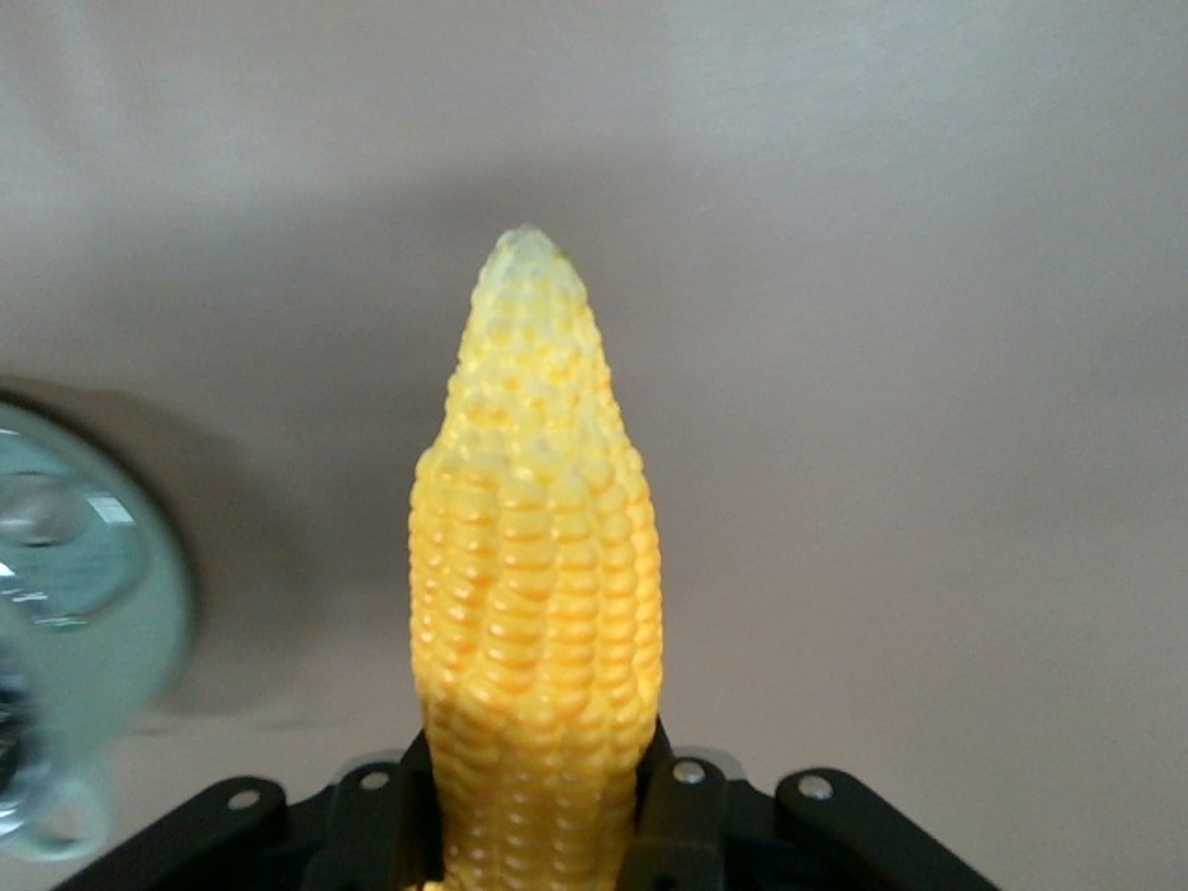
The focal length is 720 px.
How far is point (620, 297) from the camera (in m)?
0.378
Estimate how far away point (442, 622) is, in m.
0.111
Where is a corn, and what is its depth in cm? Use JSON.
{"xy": [533, 546], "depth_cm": 10.4}
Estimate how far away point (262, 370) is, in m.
0.410
